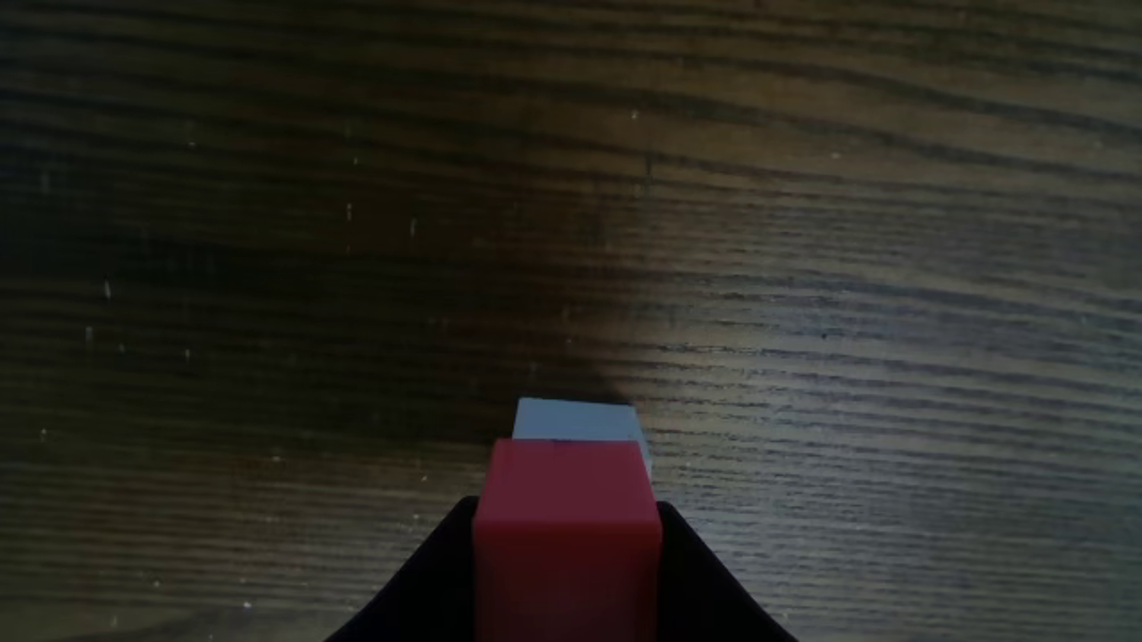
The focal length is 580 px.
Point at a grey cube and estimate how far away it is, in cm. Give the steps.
Position in the image: (575, 423)
Opposite edges: (518, 409), (644, 441)
Size in pixels = sqrt((644 - 518)**2 + (441 - 409)**2) = 130 px
Actual size ~ 2.7 cm
Distance from the camera = focal length * actual size / size in pixels = 580 * 2.7 / 130 = 12.0 cm
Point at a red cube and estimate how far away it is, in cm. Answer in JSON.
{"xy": [568, 525], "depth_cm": 7.9}
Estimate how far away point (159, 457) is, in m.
0.129
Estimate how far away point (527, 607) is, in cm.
8.1
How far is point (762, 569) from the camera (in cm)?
14.1
